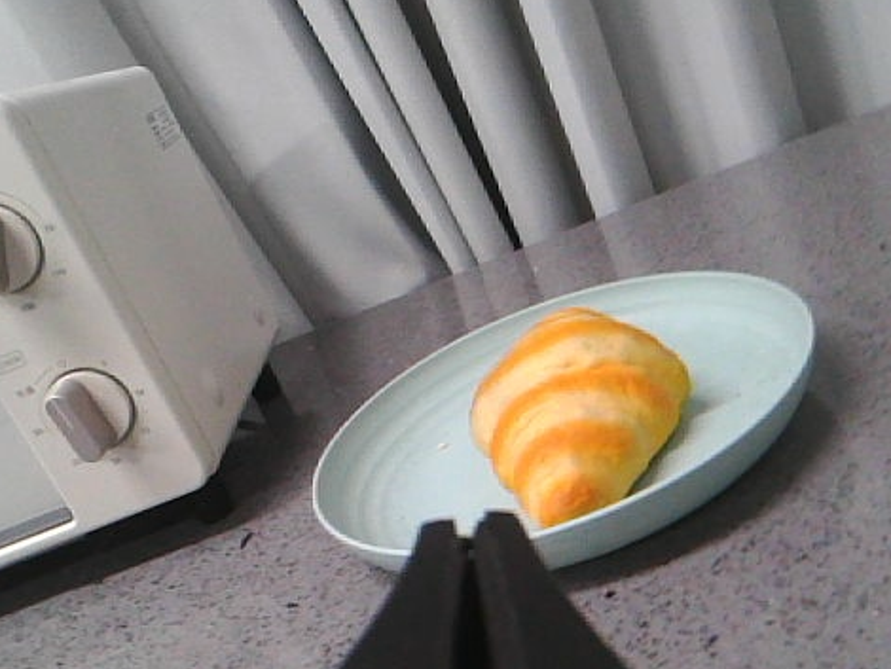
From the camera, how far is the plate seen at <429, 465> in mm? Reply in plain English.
Roughly 397 mm from the viewpoint.
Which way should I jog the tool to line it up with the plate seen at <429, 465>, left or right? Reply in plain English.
For the plate seen at <429, 465>, it's left.
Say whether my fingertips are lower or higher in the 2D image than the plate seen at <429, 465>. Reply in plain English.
The fingertips are lower in the 2D image.
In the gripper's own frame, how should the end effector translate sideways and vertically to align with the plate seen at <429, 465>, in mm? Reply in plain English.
The gripper should go 17 mm to the left and 122 mm down.
